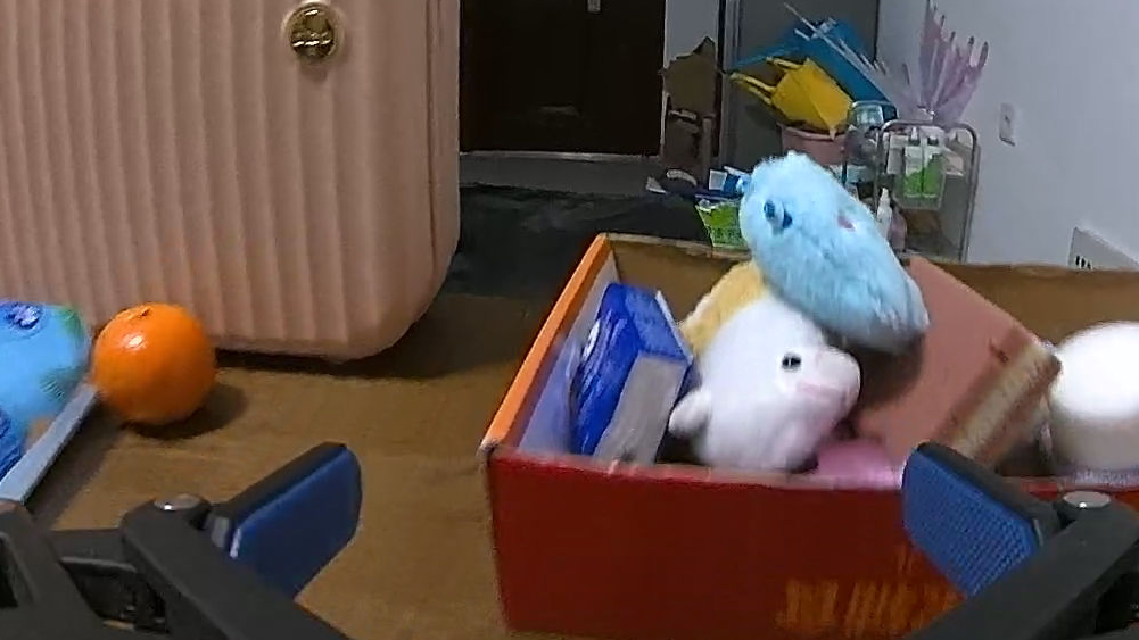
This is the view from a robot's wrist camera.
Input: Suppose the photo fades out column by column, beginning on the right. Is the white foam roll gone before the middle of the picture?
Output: Yes.
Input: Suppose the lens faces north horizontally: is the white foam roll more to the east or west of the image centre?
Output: East.
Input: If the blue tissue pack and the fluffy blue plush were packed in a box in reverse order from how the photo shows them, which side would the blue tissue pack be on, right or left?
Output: Right.
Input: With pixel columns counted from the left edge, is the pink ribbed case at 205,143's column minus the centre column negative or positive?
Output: Negative.
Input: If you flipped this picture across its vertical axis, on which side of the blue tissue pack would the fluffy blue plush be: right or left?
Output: Left.
